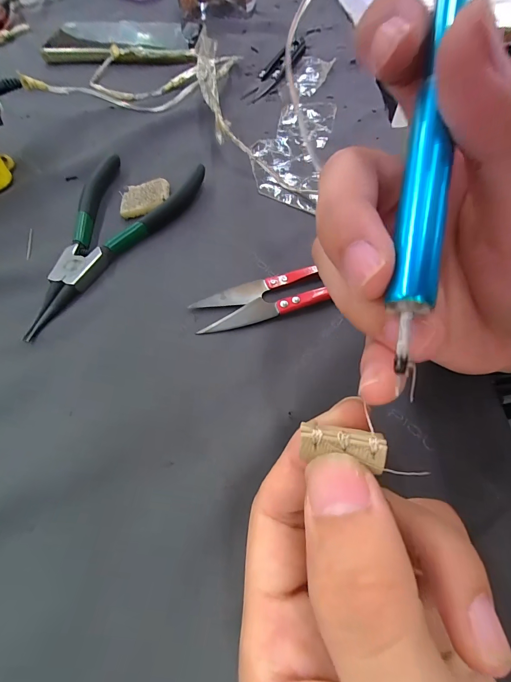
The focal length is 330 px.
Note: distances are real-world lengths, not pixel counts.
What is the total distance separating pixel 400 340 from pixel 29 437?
15.3 cm

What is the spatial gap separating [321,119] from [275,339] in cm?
20.7

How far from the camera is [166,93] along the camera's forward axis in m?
0.299

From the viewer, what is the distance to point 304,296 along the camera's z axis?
16.9 cm

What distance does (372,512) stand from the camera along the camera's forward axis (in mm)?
66

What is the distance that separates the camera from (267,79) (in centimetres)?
29.6

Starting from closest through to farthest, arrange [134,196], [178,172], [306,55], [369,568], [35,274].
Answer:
1. [369,568]
2. [35,274]
3. [134,196]
4. [178,172]
5. [306,55]

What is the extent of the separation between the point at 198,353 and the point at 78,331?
67 mm

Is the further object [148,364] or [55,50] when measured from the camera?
[55,50]

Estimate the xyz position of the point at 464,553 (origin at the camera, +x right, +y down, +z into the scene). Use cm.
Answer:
(4.9, 5.0, 7.7)

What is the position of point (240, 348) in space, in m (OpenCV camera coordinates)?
(-0.008, 0.004, 0.162)

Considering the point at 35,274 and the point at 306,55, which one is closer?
the point at 35,274

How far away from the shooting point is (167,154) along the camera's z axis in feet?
0.826

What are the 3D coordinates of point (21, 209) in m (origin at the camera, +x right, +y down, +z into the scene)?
(-0.159, -0.089, 0.222)

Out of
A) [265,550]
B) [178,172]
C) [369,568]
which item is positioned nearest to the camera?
[369,568]

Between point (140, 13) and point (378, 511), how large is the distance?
2.129 ft

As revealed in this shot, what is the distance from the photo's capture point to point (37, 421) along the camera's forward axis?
0.478 ft

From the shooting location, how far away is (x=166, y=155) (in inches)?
9.92

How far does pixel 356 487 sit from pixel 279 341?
0.099 meters

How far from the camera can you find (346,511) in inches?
2.61

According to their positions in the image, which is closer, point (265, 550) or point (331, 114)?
point (265, 550)

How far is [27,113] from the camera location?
287 mm
